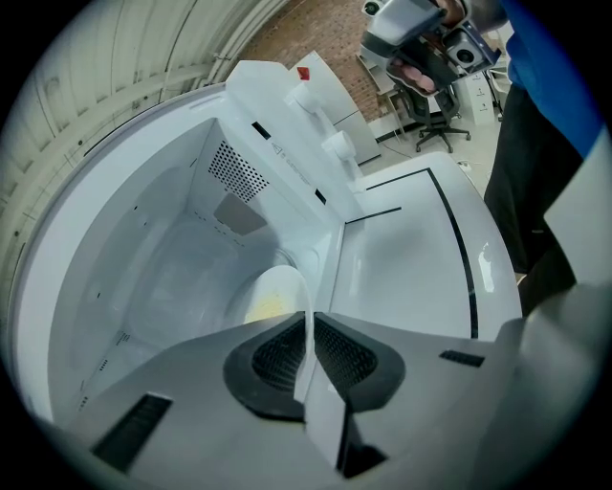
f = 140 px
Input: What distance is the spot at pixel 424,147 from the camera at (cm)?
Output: 115.0
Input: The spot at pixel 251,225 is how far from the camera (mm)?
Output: 229
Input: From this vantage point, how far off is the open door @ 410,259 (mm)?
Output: 147
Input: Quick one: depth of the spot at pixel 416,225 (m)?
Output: 0.162
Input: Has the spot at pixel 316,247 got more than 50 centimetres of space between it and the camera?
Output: no
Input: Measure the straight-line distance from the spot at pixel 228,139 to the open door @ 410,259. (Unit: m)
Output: 0.228
